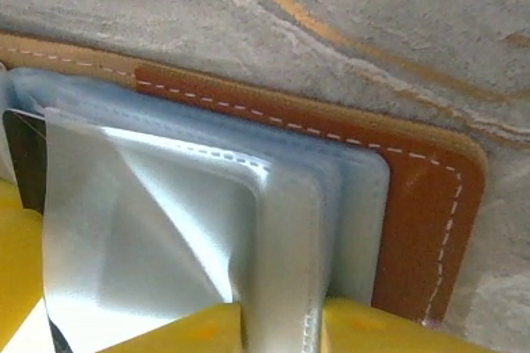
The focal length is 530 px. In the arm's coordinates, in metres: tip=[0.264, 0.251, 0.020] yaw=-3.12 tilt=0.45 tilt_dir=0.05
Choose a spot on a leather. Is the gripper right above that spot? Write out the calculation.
Leather: at (435, 164)
Going straight down, the gripper lands at: (282, 324)
Offset right in the picture ~ 0.022 m
Offset up in the picture ~ 0.034 m
Picture right, in the arm's axes = (cos(yaw), sin(yaw)) = (cos(-3.12), sin(-3.12)) = (-1.000, -0.022)
Picture up, in the arm's axes = (-sin(yaw), cos(yaw)) = (0.022, -1.000)
Move = offset right * picture right + offset up * picture up = 0.022 * (-1.000, -0.022) + 0.034 * (0.022, -1.000) = (-0.021, -0.034) m
Goal = tip + move = (0.264, 0.251) + (-0.021, -0.034) = (0.243, 0.217) m
Distance to move = sqrt((-0.021)**2 + (-0.034)**2) = 0.040 m
Lined up (within 0.02 m)? 0.040 >= 0.02, so no
